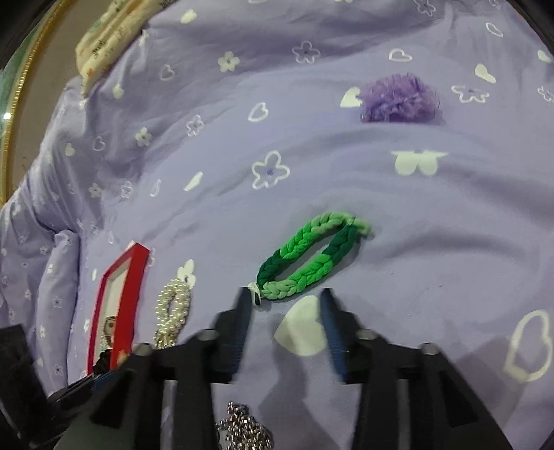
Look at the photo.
- Range to pixel column 407, row 66? (Unit: centimetres) No need to be exact. Just the number.
= 21
- Range to pixel column 304, row 303? (Unit: centimetres) No need to be exact. Just the number.
= 13
- Along the viewing direction, how far away is pixel column 453, row 138? (Unit: centimetres) No need to be exact. Just the number.
= 12
- depth of pixel column 252, row 131
(Unit: centimetres) No need to be exact. Just the number.
= 29
- Tell me how far into the scene pixel column 254, row 289 sits, measured from the camera. (Unit: centimetres) No need to be exact. Just the number.
= 15
- Find the depth of pixel column 453, row 142. (Unit: centimetres) No need to be exact. Just the number.
= 11
- From the camera, how far is pixel column 296, row 384? (Unit: centimetres) No need to be exact. Just the number.
= 10
- Report the point-to-point distance between pixel column 252, row 131 and pixel column 453, row 142. (Unit: centimetres) No need to be exact. Just the number.
= 25
